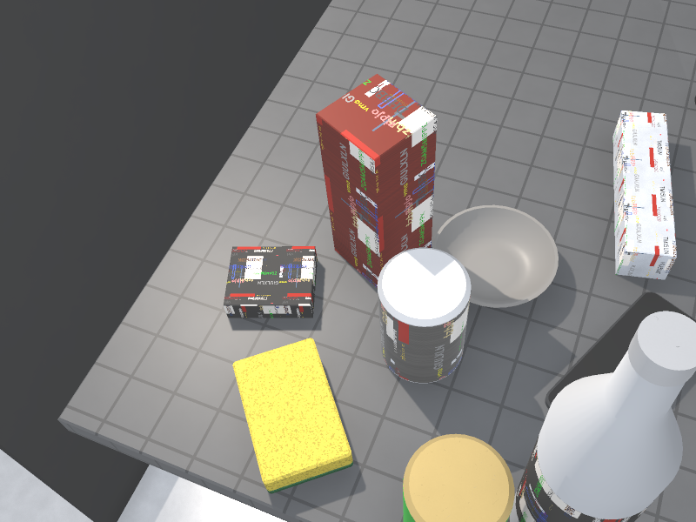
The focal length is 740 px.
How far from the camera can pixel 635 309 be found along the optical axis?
26.41 inches

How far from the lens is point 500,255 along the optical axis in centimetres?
71.9

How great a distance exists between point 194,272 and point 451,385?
0.908 ft

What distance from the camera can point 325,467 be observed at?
1.956 ft

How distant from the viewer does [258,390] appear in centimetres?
62.9

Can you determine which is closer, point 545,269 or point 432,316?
point 432,316

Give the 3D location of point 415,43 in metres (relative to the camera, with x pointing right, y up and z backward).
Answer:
(0.083, 0.267, -0.908)

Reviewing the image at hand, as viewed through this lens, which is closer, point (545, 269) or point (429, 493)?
point (429, 493)

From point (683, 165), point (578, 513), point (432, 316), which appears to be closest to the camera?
point (578, 513)

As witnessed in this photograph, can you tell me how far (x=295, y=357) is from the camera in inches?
25.36

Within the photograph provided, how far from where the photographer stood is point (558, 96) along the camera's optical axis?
0.841 m

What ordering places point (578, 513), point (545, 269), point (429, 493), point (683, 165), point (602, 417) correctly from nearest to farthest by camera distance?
point (602, 417) < point (578, 513) < point (429, 493) < point (545, 269) < point (683, 165)

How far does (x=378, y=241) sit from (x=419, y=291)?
0.081 metres

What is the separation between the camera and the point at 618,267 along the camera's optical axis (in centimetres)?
69.4

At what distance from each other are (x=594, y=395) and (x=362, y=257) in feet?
1.079

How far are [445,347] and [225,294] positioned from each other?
217 mm

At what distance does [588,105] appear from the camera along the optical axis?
0.830m

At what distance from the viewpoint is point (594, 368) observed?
0.641 m

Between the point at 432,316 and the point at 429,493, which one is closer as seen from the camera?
the point at 429,493

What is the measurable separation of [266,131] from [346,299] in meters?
0.245

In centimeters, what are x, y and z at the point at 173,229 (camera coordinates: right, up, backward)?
(-26.0, 4.7, -110.2)

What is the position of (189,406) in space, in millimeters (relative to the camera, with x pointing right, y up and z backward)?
(-141, -129, -655)

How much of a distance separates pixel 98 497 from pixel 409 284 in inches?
30.24
